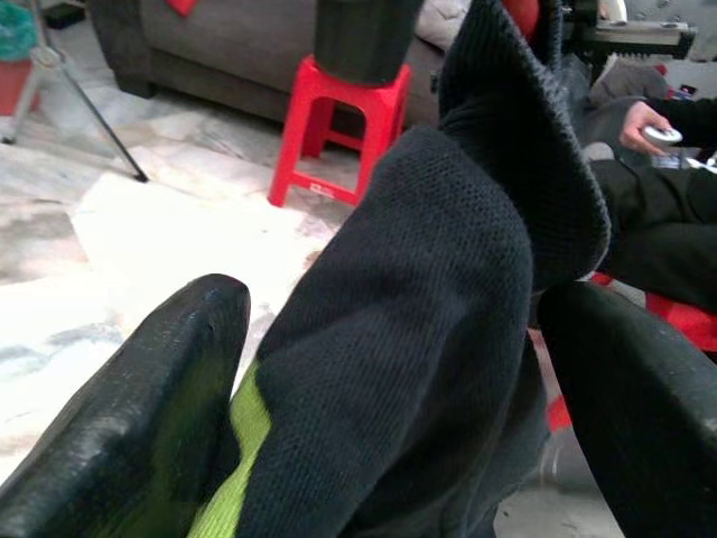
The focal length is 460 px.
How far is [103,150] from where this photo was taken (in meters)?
1.387

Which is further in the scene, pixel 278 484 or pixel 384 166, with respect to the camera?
pixel 384 166

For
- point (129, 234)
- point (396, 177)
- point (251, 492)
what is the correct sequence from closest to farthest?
point (251, 492) → point (396, 177) → point (129, 234)

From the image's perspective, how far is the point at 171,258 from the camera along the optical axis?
3.765ft

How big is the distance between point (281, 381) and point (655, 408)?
55 millimetres

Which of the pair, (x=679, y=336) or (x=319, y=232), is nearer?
(x=679, y=336)

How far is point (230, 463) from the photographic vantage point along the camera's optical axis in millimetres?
75

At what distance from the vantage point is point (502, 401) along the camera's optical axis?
91 mm

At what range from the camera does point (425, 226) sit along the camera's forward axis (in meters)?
0.081

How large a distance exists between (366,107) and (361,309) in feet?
3.988

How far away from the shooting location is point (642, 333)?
0.070m

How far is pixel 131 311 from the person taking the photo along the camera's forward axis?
1015 mm

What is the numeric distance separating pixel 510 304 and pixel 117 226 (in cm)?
129.3

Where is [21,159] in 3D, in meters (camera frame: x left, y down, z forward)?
(0.980, -0.307, 1.275)

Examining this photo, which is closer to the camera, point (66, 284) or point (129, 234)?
point (66, 284)

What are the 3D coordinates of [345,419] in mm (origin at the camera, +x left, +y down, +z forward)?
(3, 23, 69)

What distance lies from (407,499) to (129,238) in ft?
4.070

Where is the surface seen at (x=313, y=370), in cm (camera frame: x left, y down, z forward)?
(0.9, 1.7, 7.3)

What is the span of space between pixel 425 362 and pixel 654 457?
0.034 meters

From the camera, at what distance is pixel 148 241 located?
1168mm

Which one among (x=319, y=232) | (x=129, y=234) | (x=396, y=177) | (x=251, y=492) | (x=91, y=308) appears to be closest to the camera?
(x=251, y=492)

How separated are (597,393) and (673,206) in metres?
0.960

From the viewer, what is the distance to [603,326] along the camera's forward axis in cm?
7.7
